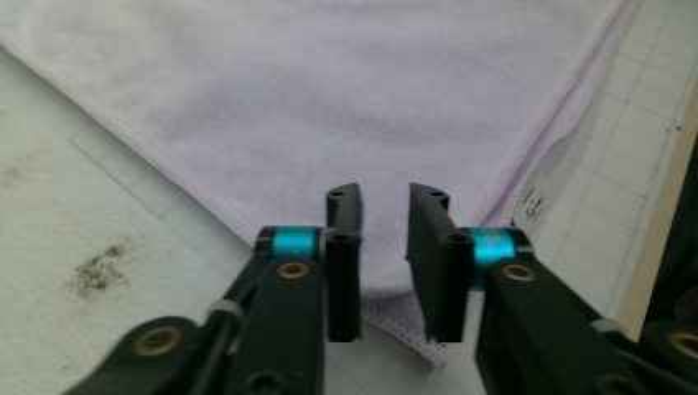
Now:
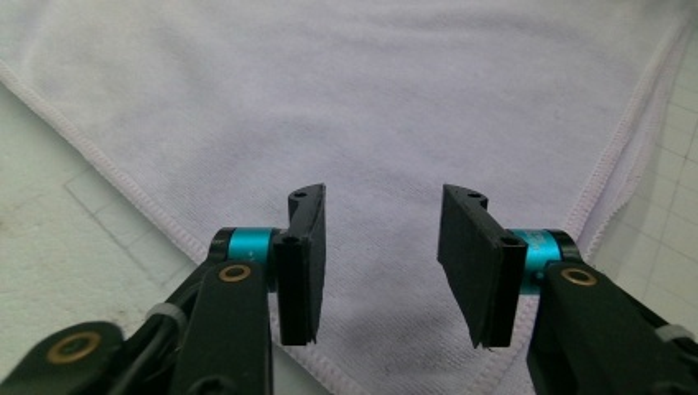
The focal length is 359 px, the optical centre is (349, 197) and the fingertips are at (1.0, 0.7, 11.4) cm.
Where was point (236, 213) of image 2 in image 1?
[222, 154]
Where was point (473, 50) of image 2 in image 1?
[439, 9]
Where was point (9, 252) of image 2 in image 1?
[26, 194]
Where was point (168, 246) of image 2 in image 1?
[165, 185]
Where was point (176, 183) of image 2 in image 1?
[169, 132]
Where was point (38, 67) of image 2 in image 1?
[36, 34]
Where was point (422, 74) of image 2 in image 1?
[390, 32]
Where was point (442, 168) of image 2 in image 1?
[404, 110]
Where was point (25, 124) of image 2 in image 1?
[29, 85]
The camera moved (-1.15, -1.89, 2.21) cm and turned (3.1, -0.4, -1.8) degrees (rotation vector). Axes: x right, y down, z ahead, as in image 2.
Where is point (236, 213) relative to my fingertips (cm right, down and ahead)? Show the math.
Match in image 1: (222, 154)
Lens distortion: small
With the camera's turn undone = (222, 154) rotated by (-3.1, 0.4, 1.8) degrees = (227, 170)
Shift in y = 170 − 213 = -43 px
Pixels from centre = 170 − 197 = -27 px
Depth = (focal length × move down − pixels from centre × move ahead) ÷ shift = (359 × (-1.89) − (-27) × 2.21) ÷ (-43) = (-678.51 − (-59.67)) ÷ (-43) = -618.84 ÷ (-43) = 14.4 cm
Right of the camera = (x − centre x) × depth ÷ focal length = (236 − 349) × 14.4 ÷ 359 = -4.5 cm
Down from the camera = (y − centre y) × depth ÷ focal length = (213 − 197) × 14.4 ÷ 359 = 0.6 cm
Offset = (right, down, depth) − fingertips = (-4.5, 0.6, 14.4) − (1.0, 0.7, 11.4) = (-5.5, -0.1, 3.0) cm
If I closed now, would that point be between the fingertips? no
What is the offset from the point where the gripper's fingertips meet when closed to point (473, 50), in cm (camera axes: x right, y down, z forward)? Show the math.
Match in image 1: (439, 9)
Lens distortion: small
With the camera's turn undone = (439, 9) rotated by (-3.1, 0.4, 1.8) degrees = (445, 36)
Shift in x = 445 − 473 = -28 px
Pixels from centre = 445 − 349 = 96 px
Depth = (focal length × move right − pixels from centre × move ahead) ÷ shift = (359 × (-1.15) − 96 × 2.21) ÷ (-28) = (-412.85 − 212.16) ÷ (-28) = -625.01 ÷ (-28) = 22.3 cm
Right of the camera ≈ 7.8 cm
Down from the camera ≈ -9.3 cm
Offset = (right, down, depth) − fingertips = (7.8, -9.3, 22.3) − (1.0, 0.7, 11.4) = (6.8, -10.0, 10.9) cm
If I closed now, would that point be between the fingertips? no
